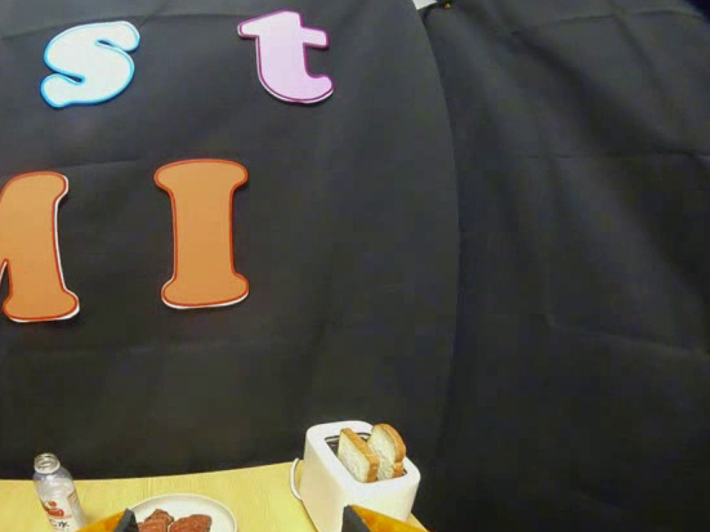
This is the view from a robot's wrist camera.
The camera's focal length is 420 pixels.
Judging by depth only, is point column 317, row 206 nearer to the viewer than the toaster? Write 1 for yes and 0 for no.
0

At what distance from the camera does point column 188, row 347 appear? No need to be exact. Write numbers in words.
Twenty-eight inches

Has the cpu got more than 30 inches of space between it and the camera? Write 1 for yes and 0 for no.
Cpu not found

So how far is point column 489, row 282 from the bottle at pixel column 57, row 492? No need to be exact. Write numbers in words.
Thirty-five inches

